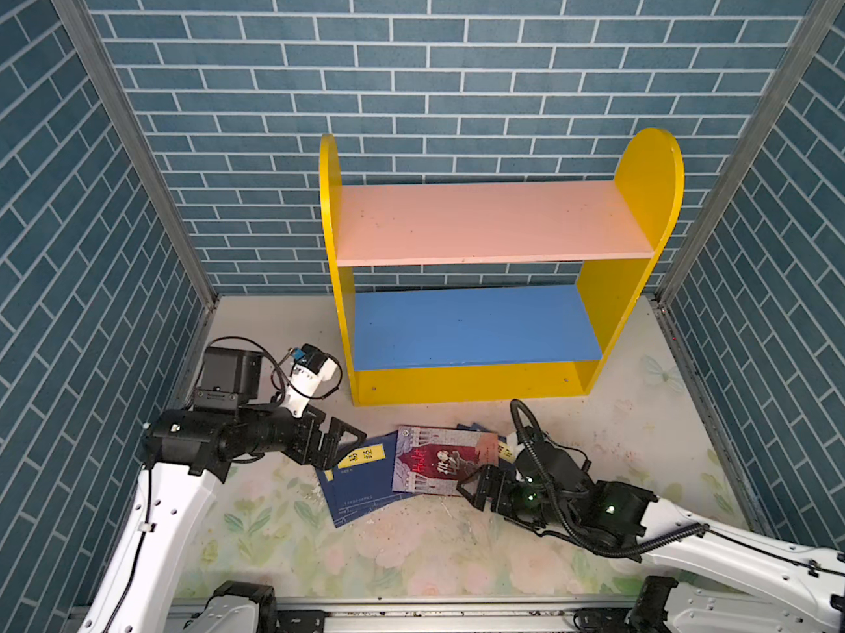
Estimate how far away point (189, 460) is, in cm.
46.4
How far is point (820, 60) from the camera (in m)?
0.805
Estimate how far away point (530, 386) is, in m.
1.053
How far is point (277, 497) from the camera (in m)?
0.907
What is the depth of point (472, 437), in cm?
94.3
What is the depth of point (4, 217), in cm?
65.8
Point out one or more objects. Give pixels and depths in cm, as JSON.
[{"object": "yellow pink blue bookshelf", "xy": [411, 344], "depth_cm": 93.9}]
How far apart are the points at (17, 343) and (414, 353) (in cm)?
61.1
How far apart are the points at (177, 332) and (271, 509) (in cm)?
51.0
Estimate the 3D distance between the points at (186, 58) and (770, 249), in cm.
113.2
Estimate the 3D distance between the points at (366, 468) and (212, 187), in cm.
69.0
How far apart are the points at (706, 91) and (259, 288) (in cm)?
108.9
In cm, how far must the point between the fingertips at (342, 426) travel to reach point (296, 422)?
10.4
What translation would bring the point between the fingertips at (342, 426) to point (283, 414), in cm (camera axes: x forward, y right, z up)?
-9.8, -6.1, 3.3
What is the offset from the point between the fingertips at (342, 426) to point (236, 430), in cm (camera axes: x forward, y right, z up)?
-19.9, -8.3, 3.1
